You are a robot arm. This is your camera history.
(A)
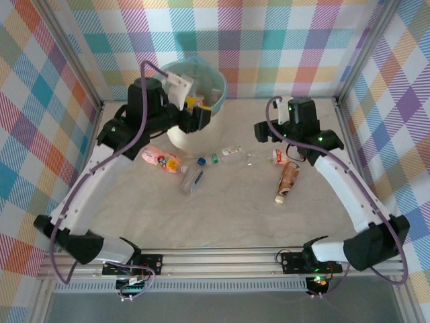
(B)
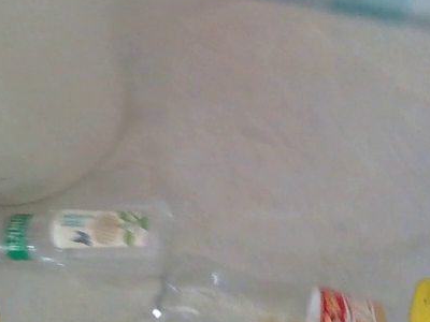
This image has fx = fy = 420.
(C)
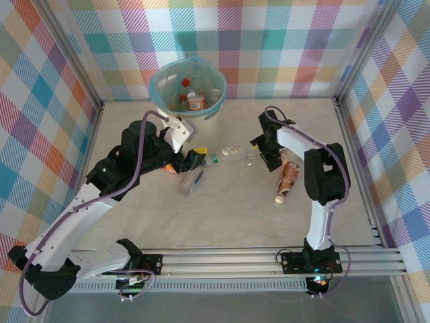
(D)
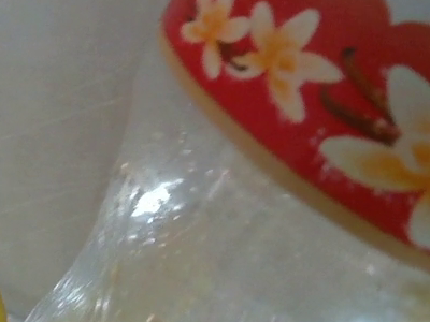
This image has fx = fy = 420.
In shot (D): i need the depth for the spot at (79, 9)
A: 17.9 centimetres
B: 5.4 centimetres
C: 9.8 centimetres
C
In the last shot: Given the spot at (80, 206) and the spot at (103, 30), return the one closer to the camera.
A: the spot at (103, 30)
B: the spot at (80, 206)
A
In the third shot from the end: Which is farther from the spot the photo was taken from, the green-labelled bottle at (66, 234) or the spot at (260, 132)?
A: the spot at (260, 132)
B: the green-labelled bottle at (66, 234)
A
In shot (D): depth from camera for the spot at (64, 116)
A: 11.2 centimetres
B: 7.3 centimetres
A
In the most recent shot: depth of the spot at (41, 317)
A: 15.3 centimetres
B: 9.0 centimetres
A
